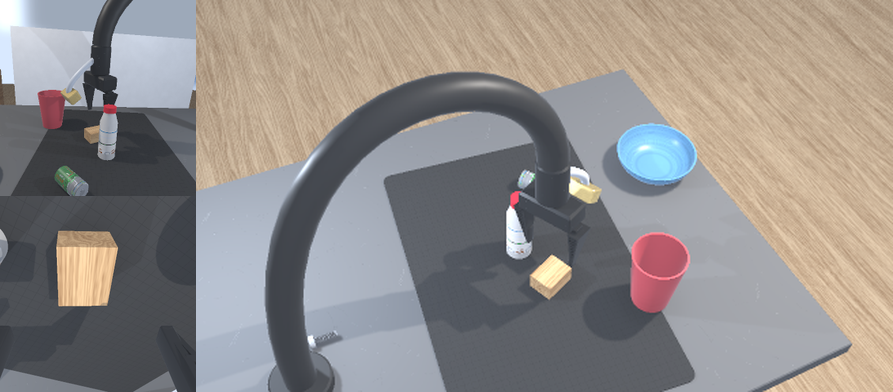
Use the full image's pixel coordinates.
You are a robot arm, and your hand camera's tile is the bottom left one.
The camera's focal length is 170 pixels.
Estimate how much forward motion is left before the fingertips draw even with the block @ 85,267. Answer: ~1.8 inches
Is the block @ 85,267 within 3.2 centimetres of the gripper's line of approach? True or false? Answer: True
